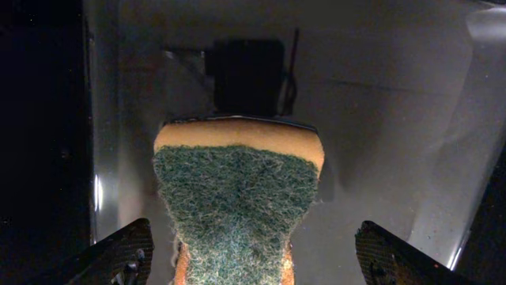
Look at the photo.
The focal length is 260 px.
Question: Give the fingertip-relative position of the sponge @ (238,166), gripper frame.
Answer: Left: 0.4 cm; up: 3.0 cm; back: 0.1 cm

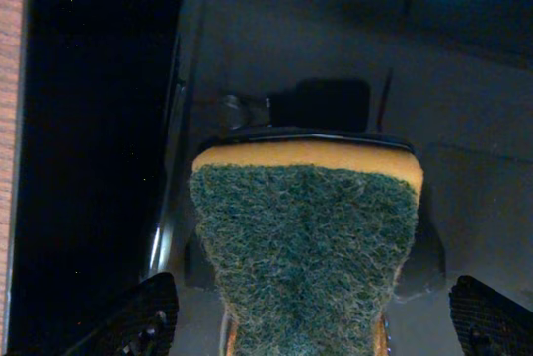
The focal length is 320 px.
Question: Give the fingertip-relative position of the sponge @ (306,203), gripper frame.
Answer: Left: 0.1 cm; up: 3.4 cm; back: 0.5 cm

